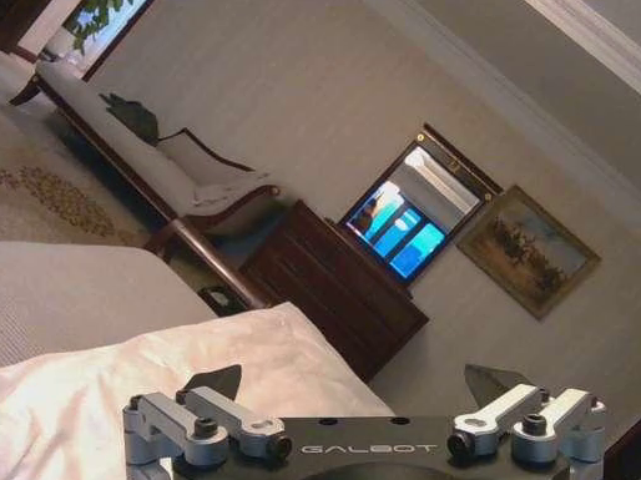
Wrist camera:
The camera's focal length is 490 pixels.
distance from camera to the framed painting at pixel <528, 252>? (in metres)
Roughly 3.466 metres.

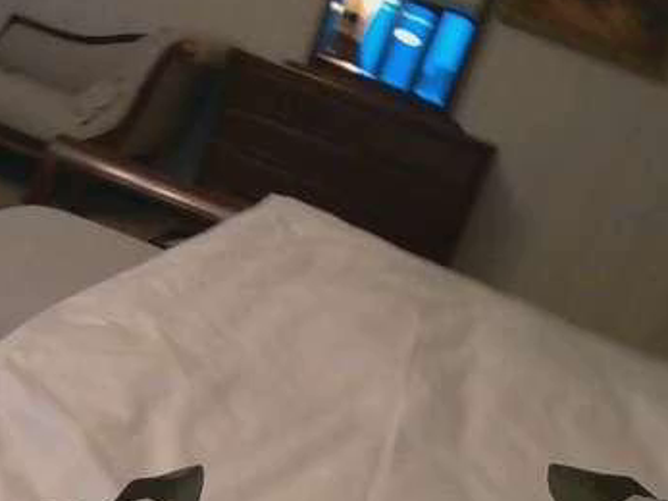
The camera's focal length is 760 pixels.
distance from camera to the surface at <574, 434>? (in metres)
Roughly 0.982 metres.

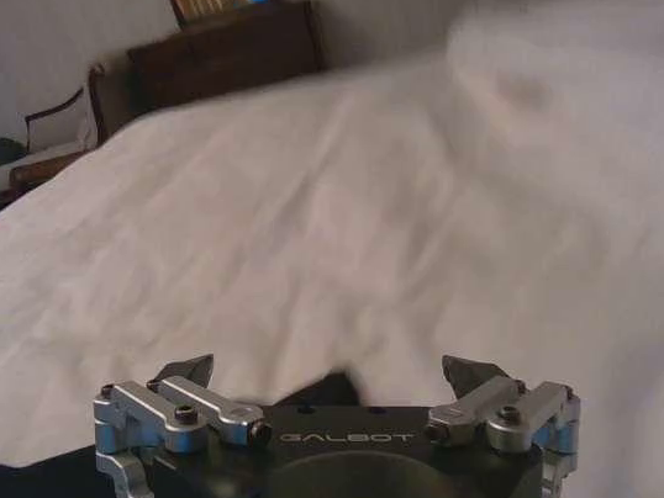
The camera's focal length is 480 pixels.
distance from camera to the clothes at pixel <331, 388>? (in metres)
Roughly 0.264 metres.

